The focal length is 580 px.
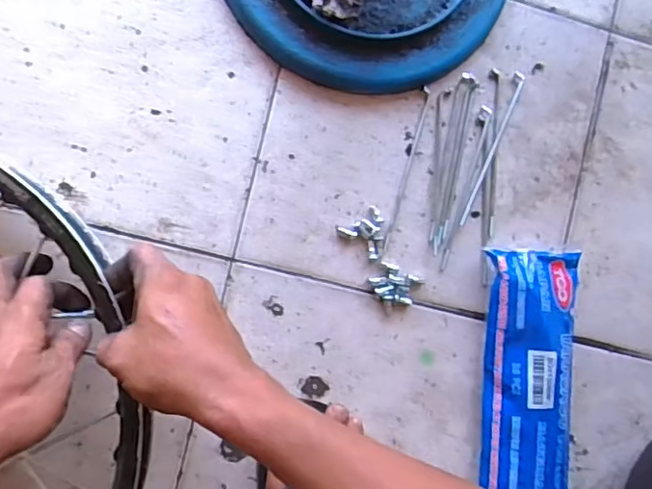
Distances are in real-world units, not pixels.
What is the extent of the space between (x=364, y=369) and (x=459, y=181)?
191 mm

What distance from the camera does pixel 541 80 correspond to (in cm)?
54.6

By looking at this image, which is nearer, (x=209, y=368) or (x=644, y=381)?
(x=209, y=368)

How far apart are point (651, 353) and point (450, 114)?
30.4 cm

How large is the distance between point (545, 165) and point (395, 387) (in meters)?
0.250

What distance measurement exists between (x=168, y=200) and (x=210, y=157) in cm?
5.2

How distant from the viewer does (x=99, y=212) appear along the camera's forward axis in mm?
476

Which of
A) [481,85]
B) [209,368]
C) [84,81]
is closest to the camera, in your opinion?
[209,368]

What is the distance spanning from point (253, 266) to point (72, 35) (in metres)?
0.246

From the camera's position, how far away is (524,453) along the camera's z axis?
51.0 centimetres

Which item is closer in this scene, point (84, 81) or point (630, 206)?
point (84, 81)

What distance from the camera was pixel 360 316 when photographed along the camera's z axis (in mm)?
510

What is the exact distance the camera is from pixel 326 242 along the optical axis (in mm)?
508

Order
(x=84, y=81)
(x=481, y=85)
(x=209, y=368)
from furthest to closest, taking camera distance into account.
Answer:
(x=481, y=85) → (x=84, y=81) → (x=209, y=368)

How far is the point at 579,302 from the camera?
54.9 cm

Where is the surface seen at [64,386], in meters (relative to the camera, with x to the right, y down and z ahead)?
(-0.164, 0.089, 0.354)

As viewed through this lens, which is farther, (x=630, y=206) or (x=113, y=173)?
(x=630, y=206)

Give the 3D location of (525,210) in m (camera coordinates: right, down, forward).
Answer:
(0.185, -0.032, 0.544)

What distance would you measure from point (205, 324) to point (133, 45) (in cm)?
27.3

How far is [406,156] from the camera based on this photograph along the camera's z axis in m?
0.525

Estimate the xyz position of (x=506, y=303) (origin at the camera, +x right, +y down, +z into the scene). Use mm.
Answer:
(157, 52, 510)

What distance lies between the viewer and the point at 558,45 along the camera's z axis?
1.803 feet

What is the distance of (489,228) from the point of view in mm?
534
